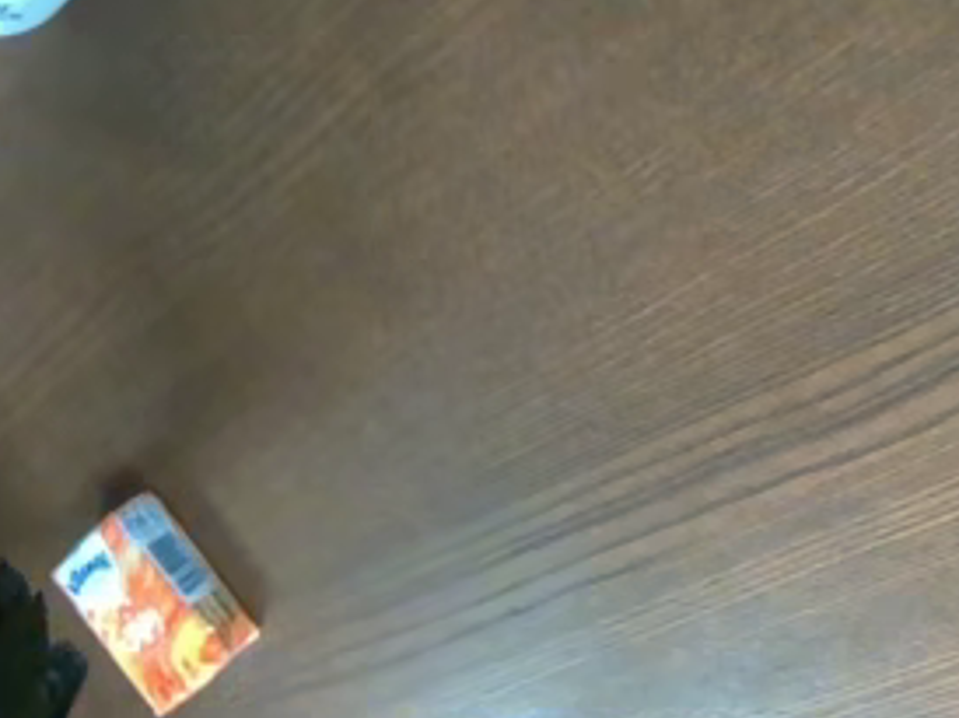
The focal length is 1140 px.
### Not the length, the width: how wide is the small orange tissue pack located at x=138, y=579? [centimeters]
~5.4 centimetres

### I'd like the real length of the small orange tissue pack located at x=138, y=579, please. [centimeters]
~7.6 centimetres

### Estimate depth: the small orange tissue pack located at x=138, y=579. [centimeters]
~45.3 centimetres

